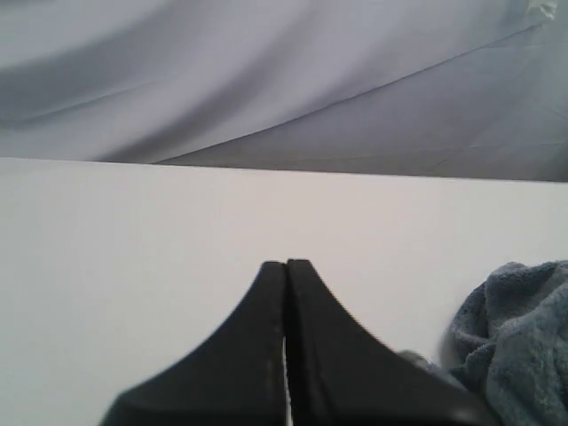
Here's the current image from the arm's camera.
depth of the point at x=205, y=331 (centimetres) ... 38.1
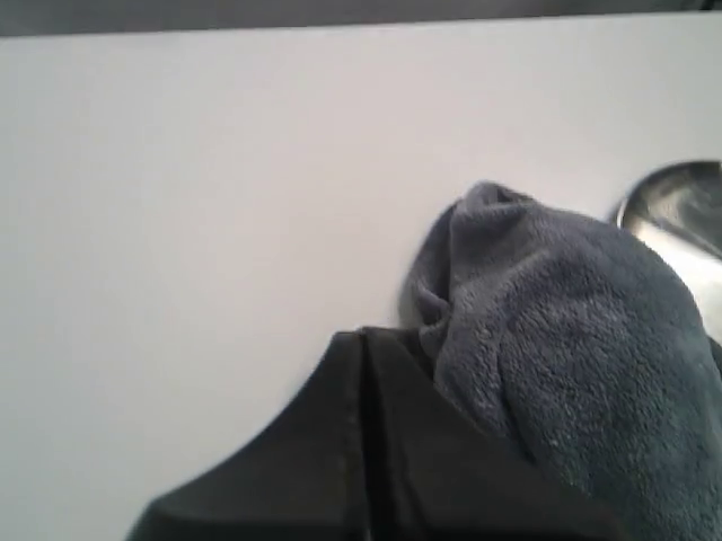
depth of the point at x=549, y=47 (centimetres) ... 64.9
